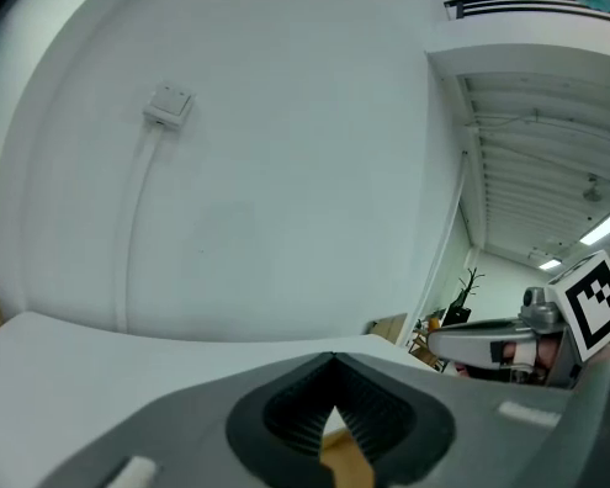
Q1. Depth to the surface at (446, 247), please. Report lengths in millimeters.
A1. ~2079 millimeters

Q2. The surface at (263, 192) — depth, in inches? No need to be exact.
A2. ~19 inches

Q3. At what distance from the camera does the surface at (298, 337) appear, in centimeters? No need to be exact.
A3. ~67 centimeters

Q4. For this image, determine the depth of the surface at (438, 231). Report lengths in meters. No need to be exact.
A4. ~1.33 meters

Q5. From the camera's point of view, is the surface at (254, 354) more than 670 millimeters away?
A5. no

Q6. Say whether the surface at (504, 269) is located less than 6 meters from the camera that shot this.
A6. yes

